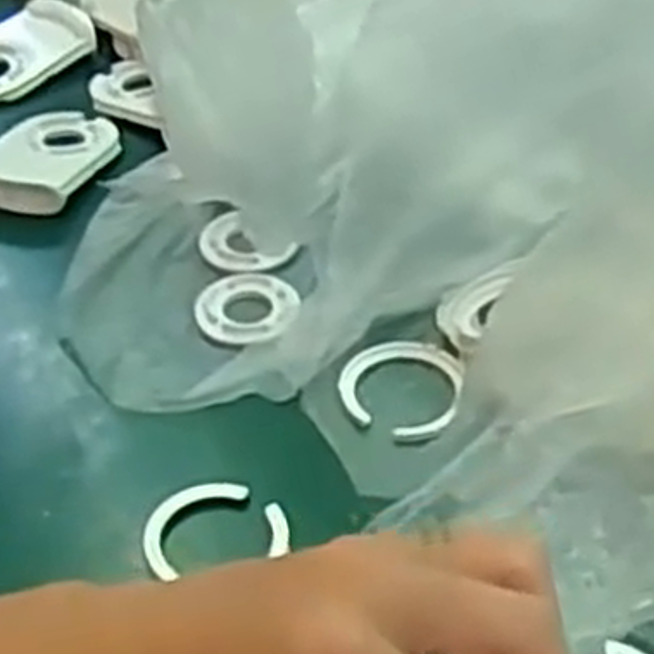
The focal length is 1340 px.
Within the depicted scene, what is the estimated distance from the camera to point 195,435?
0.515 m

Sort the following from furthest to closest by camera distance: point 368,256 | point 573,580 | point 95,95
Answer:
1. point 95,95
2. point 368,256
3. point 573,580

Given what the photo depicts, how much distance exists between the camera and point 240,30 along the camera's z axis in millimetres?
555

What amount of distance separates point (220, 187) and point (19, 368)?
116mm

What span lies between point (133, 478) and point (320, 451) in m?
0.072

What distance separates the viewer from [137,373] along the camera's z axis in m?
0.547

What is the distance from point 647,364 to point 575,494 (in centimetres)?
5.4

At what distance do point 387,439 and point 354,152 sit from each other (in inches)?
4.71

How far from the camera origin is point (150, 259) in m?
0.598

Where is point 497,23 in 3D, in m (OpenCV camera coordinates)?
(0.071, -0.127, 0.569)

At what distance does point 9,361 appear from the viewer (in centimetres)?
56.1

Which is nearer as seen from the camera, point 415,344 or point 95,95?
point 415,344

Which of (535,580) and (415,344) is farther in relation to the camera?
(415,344)

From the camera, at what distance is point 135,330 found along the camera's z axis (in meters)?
0.567

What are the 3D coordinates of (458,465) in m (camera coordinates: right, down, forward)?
(0.045, 0.047, 0.459)

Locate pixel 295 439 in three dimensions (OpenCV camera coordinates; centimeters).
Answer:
(-1.2, 4.4, 51.9)

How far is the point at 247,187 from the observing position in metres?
0.528

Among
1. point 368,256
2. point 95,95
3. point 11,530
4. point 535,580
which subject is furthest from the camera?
point 95,95

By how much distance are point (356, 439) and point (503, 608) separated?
0.189 m

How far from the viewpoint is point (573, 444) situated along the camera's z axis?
474 millimetres

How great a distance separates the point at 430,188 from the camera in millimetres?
568

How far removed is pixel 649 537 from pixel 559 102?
0.703ft

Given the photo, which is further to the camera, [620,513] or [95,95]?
[95,95]
